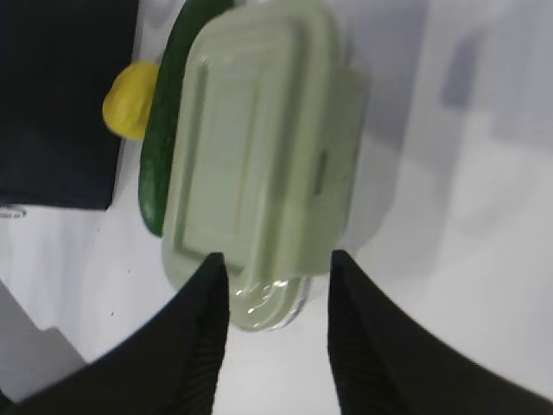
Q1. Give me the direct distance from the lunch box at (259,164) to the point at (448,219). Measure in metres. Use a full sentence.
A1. The distance from the lunch box at (259,164) to the point at (448,219) is 0.085 meters.

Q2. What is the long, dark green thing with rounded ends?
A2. It looks like a cucumber, or a toy one.

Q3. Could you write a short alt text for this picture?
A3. Two dark gripper fingers reach toward a pale container on a white surface, with green and yellow items beside it.

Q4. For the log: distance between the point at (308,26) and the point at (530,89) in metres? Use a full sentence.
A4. Measured in 3D, the distance from the point at (308,26) to the point at (530,89) is 0.090 meters.

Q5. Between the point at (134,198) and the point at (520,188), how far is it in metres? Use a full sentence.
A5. The direct distance between the point at (520,188) and the point at (134,198) works out to 0.323 meters.

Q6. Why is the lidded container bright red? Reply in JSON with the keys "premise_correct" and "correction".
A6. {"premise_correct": false, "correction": "The lidded container is pale green, not bright red."}

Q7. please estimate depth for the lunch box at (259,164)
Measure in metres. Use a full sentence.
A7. The lunch box at (259,164) has a depth from the camera of 0.187 meters.

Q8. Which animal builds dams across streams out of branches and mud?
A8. The beaver

